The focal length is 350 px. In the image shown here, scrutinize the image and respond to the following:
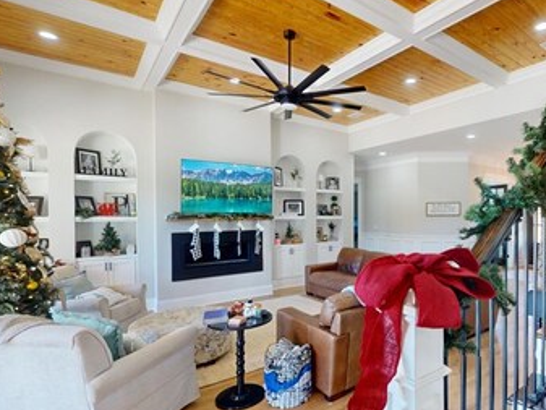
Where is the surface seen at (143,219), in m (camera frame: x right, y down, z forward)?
(-1.66, 0.23, 5.72)

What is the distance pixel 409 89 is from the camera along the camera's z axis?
502cm

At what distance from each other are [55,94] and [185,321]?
10.6ft

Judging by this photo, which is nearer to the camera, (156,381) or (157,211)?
(156,381)

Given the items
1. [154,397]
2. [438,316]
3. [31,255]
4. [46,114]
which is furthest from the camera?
[46,114]

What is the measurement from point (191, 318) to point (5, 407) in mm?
2674

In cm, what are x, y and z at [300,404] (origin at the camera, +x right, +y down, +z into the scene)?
(24, 146, 256)

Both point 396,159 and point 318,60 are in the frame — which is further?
point 396,159

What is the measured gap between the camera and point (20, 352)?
2251 mm

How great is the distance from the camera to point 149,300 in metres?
5.71

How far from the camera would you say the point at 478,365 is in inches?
34.0

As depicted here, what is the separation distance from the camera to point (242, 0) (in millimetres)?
3351

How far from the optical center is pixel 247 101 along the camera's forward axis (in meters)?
6.01

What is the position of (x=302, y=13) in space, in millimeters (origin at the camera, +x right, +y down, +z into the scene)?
(337, -1764, 3401)

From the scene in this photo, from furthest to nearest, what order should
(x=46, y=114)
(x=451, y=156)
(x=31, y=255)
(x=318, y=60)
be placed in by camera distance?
1. (x=451, y=156)
2. (x=46, y=114)
3. (x=318, y=60)
4. (x=31, y=255)

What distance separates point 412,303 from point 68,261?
17.3 feet

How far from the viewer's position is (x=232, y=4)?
3.43 m

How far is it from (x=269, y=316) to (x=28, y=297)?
5.85 ft

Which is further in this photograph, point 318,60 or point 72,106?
point 72,106

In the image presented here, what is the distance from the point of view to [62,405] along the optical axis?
7.30 feet

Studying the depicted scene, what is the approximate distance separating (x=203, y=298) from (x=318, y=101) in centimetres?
367

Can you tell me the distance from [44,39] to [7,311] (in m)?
2.98

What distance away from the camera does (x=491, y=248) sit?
88 cm
